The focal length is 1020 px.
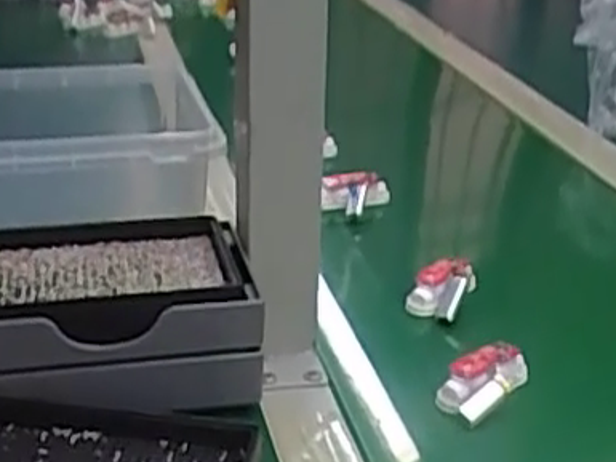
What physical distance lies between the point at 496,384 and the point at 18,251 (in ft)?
0.871

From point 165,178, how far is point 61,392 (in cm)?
13.0

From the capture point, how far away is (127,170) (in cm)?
54.3

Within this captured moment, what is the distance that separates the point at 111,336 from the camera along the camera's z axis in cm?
48.7

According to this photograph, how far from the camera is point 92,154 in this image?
0.539 metres

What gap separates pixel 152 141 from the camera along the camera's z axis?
54.8 centimetres

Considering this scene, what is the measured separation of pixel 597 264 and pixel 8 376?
72.9 centimetres

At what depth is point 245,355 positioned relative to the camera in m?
0.501

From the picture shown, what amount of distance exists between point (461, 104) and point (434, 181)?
0.199 metres

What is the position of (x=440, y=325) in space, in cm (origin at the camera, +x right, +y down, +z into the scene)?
(8.2, 5.8, 62.9)

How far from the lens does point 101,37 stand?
1.443 m

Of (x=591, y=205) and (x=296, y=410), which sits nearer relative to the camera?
(x=296, y=410)

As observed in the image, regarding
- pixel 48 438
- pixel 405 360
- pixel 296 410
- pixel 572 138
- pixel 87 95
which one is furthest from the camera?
pixel 572 138

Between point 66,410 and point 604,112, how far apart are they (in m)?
0.648

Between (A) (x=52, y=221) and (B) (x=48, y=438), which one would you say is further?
(A) (x=52, y=221)

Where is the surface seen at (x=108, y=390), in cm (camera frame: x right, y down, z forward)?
(-9.6, 7.7, 49.0)

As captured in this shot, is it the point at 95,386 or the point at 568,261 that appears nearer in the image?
the point at 95,386

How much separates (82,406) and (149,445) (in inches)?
1.42

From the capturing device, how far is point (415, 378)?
26.55 inches

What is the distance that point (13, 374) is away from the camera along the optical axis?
0.478 meters

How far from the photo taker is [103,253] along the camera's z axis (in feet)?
1.812

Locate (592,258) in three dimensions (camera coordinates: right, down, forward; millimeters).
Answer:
(296, 28, 1059)

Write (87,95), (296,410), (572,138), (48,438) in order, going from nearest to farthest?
(48,438) → (296,410) → (87,95) → (572,138)
